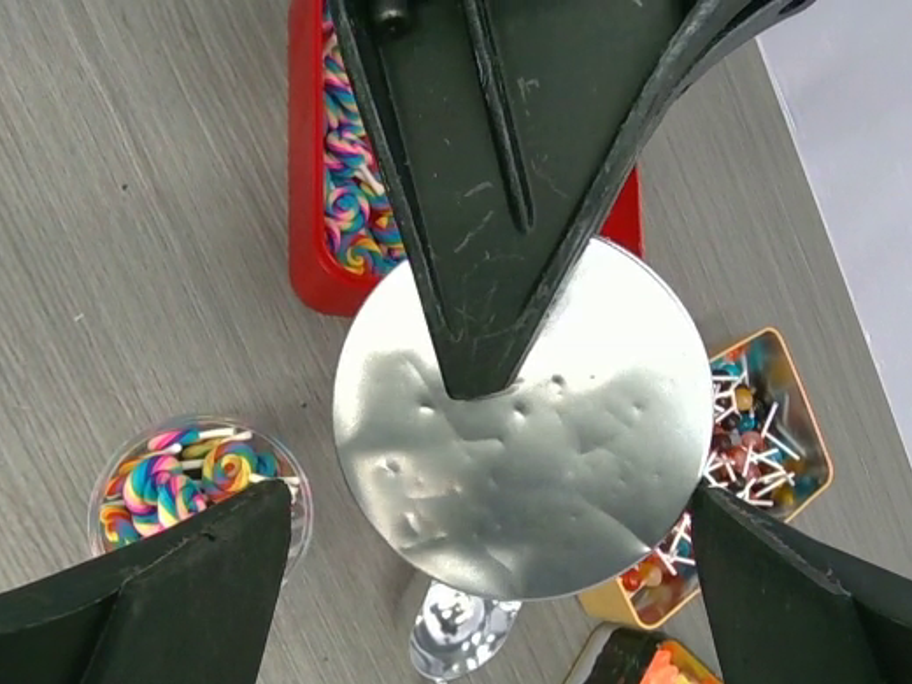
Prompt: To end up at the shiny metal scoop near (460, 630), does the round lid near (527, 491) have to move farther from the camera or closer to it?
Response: Farther

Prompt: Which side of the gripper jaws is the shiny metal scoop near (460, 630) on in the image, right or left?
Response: Left

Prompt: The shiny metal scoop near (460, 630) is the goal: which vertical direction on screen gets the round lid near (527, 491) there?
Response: Down

